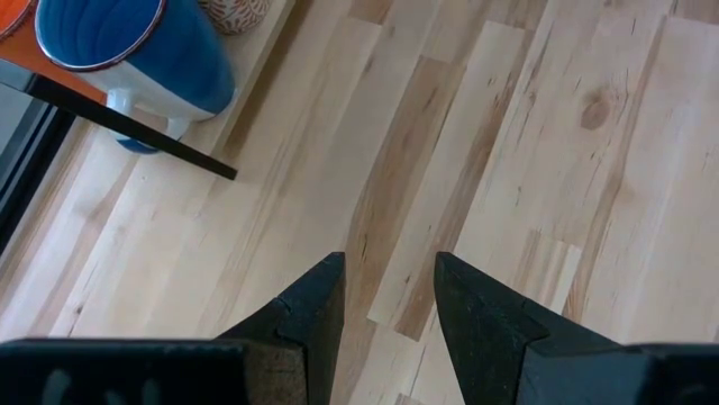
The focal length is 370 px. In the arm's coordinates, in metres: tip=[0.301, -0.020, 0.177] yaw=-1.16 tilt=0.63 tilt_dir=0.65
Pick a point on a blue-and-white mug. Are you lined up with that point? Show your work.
Blue-and-white mug: pixel (140, 45)
Spot straight below the gripper: (416, 289)
Error right in the image ≈ -0.139 m
Error up in the image ≈ 0.127 m
Image right, in the arm's axes = (cos(yaw), sin(yaw)) = (cos(-1.16), sin(-1.16)) = (0.399, -0.917)
Image up, in the arm's axes = (-sin(yaw), cos(yaw)) = (0.917, 0.399)
Move = error right × image right + error up × image up = -0.139 × (0.399, -0.917) + 0.127 × (0.917, 0.399) = (0.061, 0.178) m
New position = tip + move = (0.301, -0.020) + (0.061, 0.178) = (0.362, 0.158) m
Distance to move = √(0.061² + 0.178²) = 0.188 m
Lined up (within 0.02 m)? 0.188 ≥ 0.02, so no
